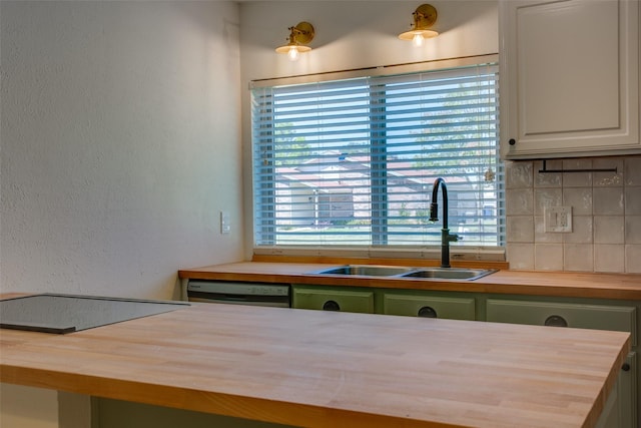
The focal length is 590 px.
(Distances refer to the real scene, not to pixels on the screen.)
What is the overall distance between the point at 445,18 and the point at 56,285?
2302 mm

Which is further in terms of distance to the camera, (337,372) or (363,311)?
(363,311)

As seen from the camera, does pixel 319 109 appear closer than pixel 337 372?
No

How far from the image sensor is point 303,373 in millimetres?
1106

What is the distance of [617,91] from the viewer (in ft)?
8.19

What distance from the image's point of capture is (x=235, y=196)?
368cm

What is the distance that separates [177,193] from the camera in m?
3.16

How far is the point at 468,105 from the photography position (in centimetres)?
313

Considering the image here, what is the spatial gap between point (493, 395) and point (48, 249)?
1.98m

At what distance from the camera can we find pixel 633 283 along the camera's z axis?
7.81ft

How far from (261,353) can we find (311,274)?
1.60 metres

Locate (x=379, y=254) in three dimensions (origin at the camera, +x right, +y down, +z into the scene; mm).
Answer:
(333, 228, 3359)

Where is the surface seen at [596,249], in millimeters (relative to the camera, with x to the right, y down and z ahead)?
(1319, 168, 2826)

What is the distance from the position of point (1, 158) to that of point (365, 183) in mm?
1899

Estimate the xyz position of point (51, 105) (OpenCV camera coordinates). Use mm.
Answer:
(-1089, -438, 2395)

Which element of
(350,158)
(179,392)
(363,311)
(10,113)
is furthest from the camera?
(350,158)

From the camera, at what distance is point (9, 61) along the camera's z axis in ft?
7.28

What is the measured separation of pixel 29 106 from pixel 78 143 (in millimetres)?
273

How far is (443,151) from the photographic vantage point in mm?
3211

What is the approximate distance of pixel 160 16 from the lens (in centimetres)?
303

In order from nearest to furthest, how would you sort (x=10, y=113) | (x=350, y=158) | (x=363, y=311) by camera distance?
(x=10, y=113), (x=363, y=311), (x=350, y=158)

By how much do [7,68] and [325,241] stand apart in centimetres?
193
